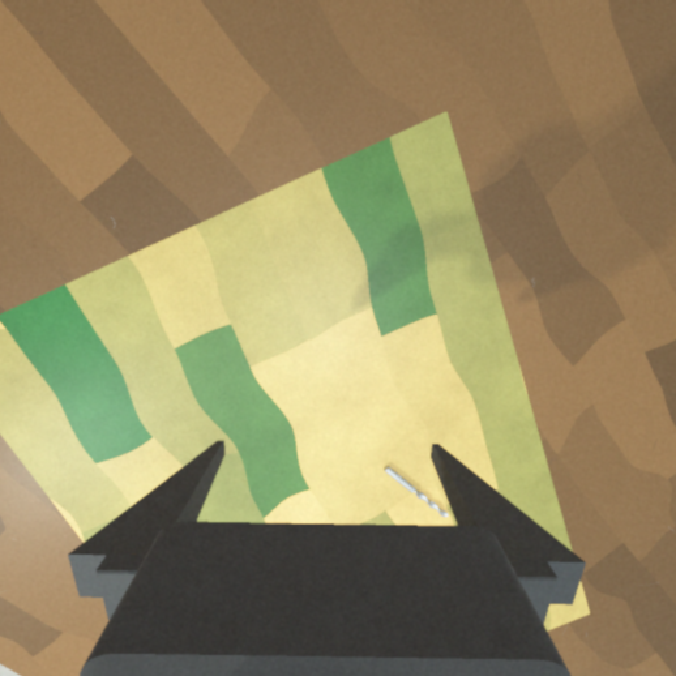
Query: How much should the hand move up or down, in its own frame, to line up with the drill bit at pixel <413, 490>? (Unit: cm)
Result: 8.9 down
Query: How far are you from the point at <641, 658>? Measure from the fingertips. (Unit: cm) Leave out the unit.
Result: 42.1
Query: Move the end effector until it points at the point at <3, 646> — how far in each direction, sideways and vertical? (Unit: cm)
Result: 25.0 left, then 21.1 down
